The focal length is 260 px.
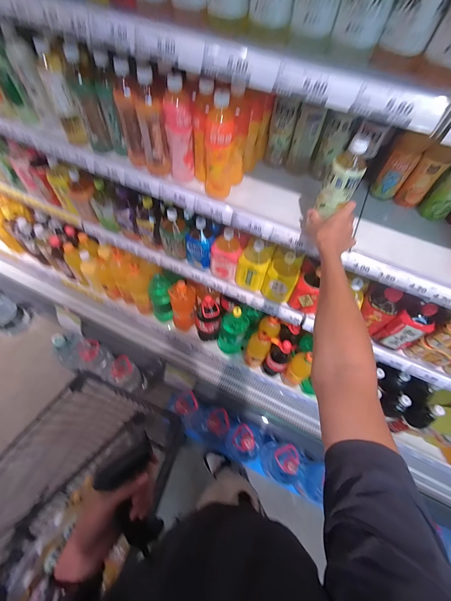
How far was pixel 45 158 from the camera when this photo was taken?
885mm

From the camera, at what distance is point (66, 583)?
1.102 ft

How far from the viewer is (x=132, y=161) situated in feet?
2.33

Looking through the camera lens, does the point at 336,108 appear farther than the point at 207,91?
No

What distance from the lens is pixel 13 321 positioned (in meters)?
1.51

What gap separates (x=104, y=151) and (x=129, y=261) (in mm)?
437

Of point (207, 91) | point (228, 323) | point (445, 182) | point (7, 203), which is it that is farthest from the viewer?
point (7, 203)

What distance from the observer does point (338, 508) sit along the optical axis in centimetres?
22.6

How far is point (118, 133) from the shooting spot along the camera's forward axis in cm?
66.7

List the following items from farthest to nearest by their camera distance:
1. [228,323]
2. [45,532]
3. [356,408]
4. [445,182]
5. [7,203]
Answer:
[7,203] → [228,323] → [45,532] → [445,182] → [356,408]

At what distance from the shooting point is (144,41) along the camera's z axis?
17.81 inches

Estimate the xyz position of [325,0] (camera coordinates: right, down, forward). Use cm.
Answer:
(13.4, -40.1, 35.0)

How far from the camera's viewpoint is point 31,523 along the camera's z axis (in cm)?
87.3

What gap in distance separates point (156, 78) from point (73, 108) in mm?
276

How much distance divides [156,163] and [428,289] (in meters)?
0.71

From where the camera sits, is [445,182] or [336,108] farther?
[445,182]

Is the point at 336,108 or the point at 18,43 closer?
the point at 336,108

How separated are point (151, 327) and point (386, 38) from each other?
1203 mm

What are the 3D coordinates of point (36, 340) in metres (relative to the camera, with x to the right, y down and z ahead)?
(-1.093, 0.234, 1.515)

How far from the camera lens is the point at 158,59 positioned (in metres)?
0.46

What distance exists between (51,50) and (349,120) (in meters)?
0.69

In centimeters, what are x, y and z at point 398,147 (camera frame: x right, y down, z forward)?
(39.6, -35.1, 59.9)

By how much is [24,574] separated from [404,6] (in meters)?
1.22
